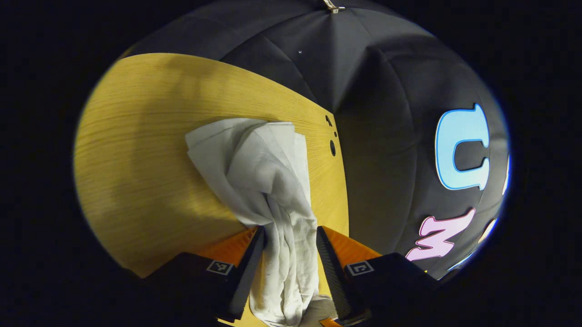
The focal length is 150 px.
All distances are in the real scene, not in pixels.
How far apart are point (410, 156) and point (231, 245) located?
500 millimetres

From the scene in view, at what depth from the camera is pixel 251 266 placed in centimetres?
6.9

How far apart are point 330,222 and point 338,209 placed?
0.095 m

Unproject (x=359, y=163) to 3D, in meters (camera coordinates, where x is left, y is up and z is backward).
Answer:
(-0.252, 0.012, -0.489)

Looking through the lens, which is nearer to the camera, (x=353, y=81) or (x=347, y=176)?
(x=353, y=81)

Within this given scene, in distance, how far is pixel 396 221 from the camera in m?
0.399

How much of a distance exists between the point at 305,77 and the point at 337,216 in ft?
1.776

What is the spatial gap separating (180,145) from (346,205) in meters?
0.569

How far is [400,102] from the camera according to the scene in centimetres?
31.6

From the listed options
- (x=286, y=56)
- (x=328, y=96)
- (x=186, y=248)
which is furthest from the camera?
(x=328, y=96)

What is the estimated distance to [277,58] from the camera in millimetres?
345

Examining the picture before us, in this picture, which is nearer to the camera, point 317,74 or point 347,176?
point 317,74

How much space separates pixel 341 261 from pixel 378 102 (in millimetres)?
506

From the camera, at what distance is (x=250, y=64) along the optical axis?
334 mm

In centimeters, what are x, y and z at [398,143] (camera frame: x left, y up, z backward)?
(-34.1, 8.1, -36.7)

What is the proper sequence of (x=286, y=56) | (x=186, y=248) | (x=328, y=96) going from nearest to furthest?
(x=186, y=248)
(x=286, y=56)
(x=328, y=96)

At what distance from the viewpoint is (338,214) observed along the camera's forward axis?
0.407 m

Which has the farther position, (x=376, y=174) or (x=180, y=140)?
(x=376, y=174)

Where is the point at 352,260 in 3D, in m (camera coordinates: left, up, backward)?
(-0.037, -0.064, -0.064)

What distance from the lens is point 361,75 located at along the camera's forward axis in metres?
0.371

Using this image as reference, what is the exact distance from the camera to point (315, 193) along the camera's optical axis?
276mm

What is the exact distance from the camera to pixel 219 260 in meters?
0.062

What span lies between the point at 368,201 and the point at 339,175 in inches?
6.93
